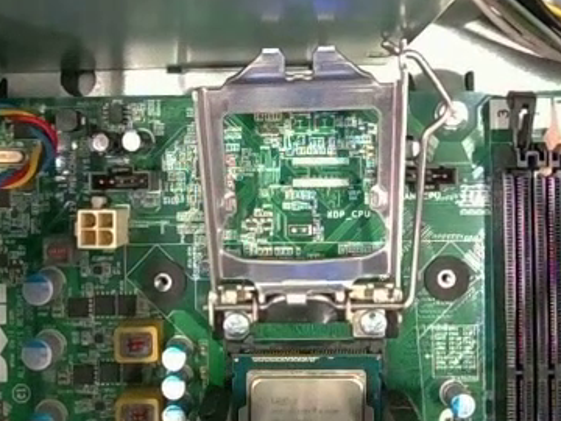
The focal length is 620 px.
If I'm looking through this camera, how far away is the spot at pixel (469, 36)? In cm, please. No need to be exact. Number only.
17
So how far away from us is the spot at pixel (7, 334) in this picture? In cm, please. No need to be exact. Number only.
17
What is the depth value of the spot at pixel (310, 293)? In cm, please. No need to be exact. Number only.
16
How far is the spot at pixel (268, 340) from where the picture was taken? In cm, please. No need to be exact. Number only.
16
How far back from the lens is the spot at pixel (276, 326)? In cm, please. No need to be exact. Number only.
16
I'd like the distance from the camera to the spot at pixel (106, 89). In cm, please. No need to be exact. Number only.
17
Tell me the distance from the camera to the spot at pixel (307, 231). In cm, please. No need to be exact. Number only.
16
